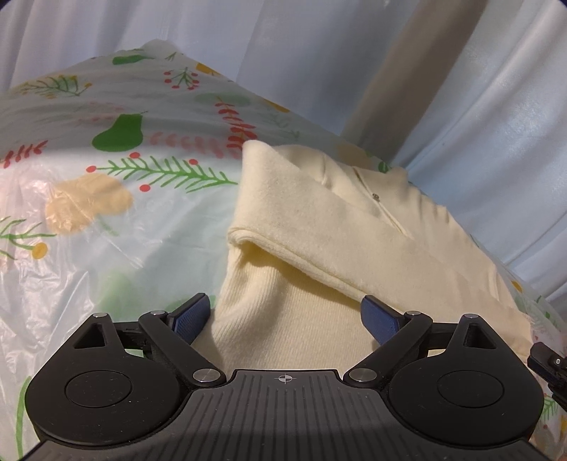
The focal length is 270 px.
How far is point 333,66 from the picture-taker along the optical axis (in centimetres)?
35.5

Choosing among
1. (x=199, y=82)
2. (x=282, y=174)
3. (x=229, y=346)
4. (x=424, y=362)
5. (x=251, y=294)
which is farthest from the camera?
(x=199, y=82)

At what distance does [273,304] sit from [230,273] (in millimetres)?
34

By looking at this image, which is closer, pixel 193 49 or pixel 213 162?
pixel 213 162

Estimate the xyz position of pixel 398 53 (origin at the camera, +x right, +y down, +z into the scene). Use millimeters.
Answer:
(165, -261, 291)

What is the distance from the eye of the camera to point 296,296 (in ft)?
0.587

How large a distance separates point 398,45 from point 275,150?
256mm

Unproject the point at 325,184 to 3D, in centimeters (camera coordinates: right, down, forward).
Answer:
(4.4, -5.3, 28.2)

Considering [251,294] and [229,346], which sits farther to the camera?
[251,294]

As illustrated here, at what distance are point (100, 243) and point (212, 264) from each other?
0.083 metres

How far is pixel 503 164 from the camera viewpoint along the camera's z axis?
1.084 ft

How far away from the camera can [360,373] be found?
2.41 inches

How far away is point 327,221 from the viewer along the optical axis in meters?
0.223

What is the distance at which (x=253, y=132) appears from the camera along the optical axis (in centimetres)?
30.5

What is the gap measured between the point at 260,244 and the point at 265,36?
1.271ft

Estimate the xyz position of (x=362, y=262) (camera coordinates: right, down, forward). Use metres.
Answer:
(0.063, 0.023, 0.207)

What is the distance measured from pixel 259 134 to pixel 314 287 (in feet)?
0.682

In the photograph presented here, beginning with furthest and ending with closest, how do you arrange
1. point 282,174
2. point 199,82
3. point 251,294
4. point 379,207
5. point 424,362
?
point 199,82
point 379,207
point 282,174
point 251,294
point 424,362

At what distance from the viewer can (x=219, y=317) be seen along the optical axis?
14.2 centimetres

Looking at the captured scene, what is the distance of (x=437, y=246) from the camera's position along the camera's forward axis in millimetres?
299

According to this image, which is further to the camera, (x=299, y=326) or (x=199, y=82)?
(x=199, y=82)

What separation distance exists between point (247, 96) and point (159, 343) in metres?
0.399

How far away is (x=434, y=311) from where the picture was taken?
0.674ft
